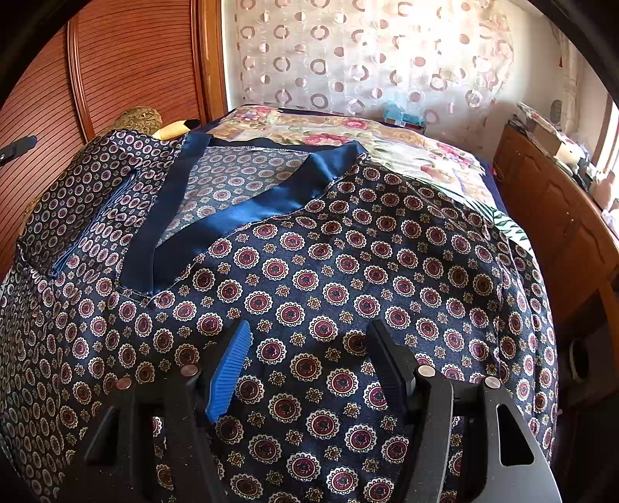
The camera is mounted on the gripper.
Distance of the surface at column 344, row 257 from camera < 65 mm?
No.
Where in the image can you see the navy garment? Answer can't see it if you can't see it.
column 310, row 271
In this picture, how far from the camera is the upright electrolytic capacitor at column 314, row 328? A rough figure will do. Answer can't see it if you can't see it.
can't see it
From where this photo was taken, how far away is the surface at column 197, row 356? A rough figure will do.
113 mm.
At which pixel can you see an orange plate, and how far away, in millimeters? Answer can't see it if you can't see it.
can't see it
